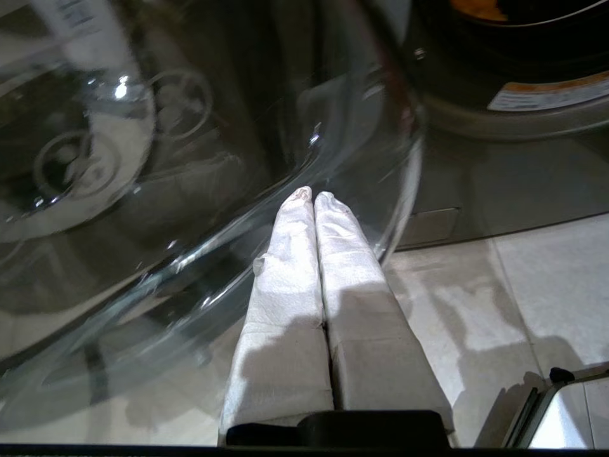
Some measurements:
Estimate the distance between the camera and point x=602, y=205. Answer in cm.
76cm.
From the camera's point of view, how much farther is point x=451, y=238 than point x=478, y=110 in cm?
23cm.
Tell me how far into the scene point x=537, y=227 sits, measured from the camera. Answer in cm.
79cm.
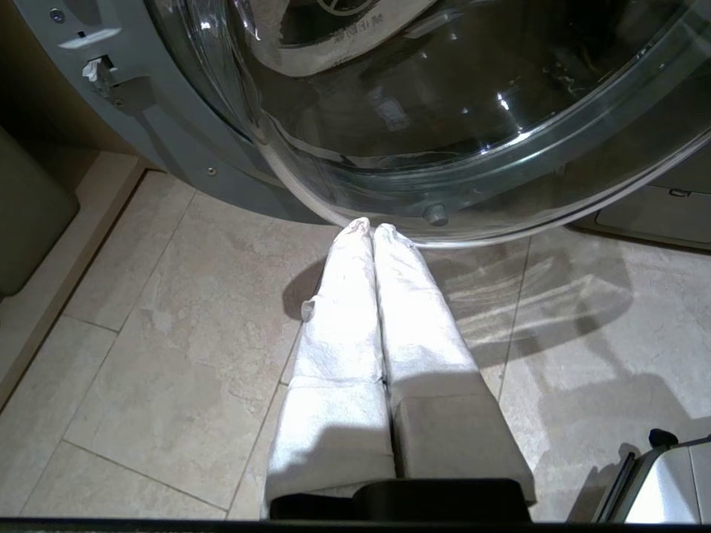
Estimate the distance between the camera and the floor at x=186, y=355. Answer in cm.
83cm.
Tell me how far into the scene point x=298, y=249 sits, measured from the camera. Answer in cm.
90cm.
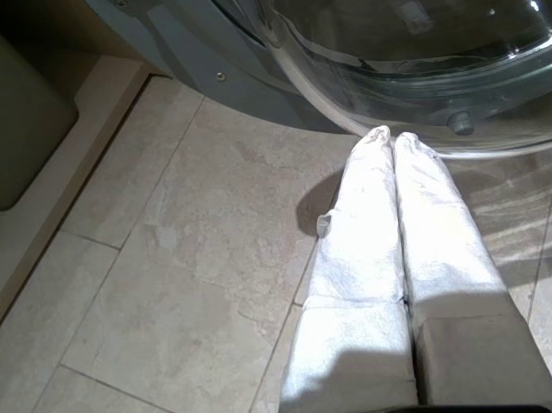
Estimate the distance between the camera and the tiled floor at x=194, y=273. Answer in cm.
88cm.
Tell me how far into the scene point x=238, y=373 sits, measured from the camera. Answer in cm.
79cm.
